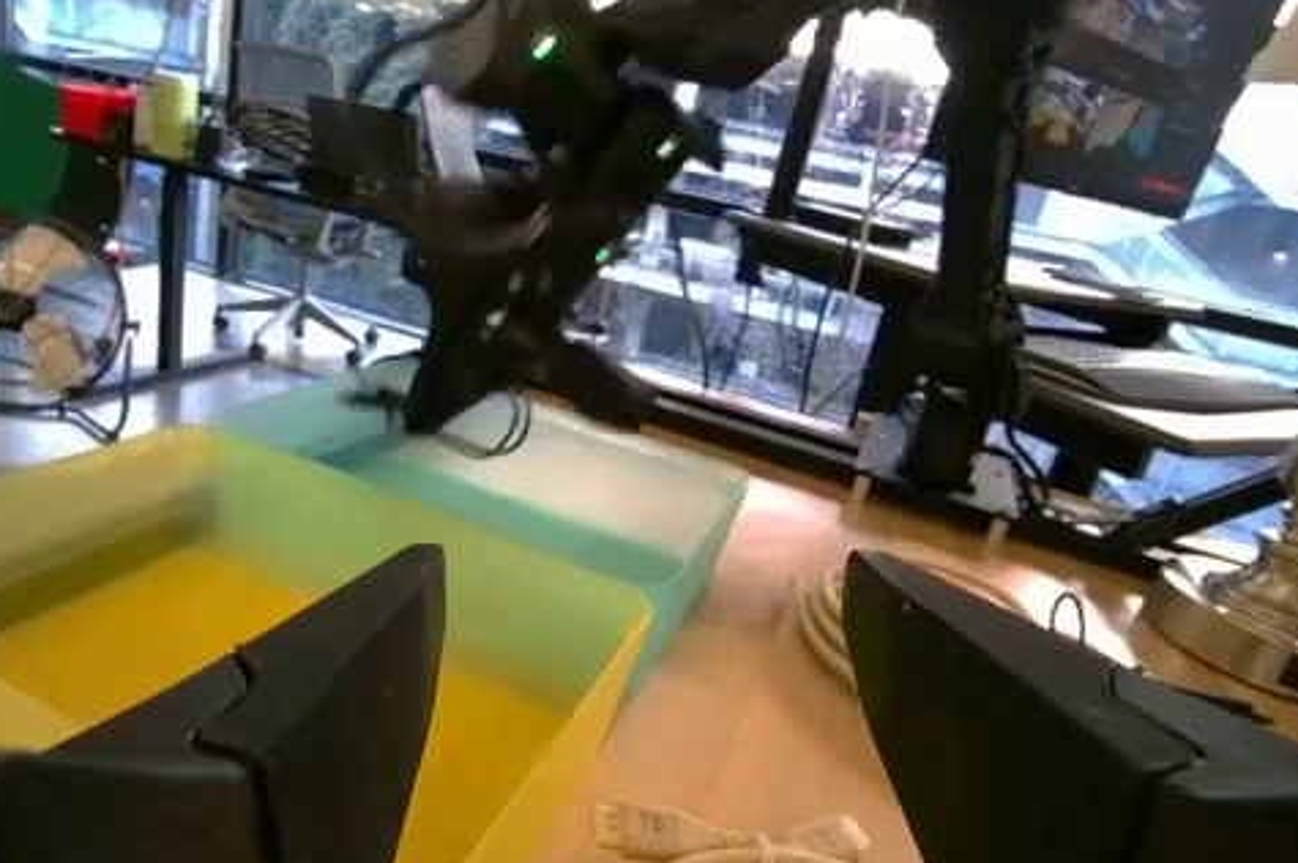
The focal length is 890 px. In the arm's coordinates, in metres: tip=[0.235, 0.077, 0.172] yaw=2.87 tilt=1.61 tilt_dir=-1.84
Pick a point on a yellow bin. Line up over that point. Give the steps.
Yellow bin: at (88, 602)
Going straight down, the gripper lands: below the picture
Error right in the picture ~ -0.189 m
Error up in the picture ~ 0.255 m
Picture right, in the arm's axes = (cos(yaw), sin(yaw)) = (cos(2.87), sin(2.87)) = (-0.963, 0.268)
Picture up, in the arm's axes = (-sin(yaw), cos(yaw)) = (-0.268, -0.963)
Move = error right * picture right + error up * picture up = -0.189 * (-0.963, 0.268) + 0.255 * (-0.268, -0.963) = (0.114, -0.296) m
Goal = tip + move = (0.235, 0.077) + (0.114, -0.296) = (0.349, -0.219) m
Length of the move = sqrt(0.114**2 + (-0.296)**2) = 0.317 m
Lined up to begin with (within 0.02 m)? 0.317 >= 0.02, so no
